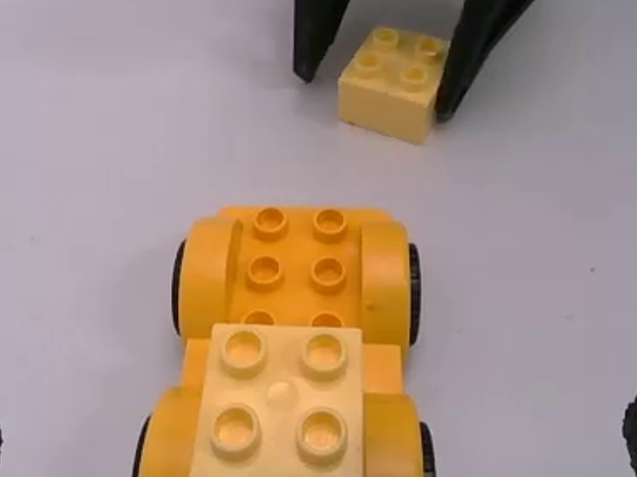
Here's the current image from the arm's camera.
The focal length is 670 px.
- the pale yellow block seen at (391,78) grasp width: 32mm
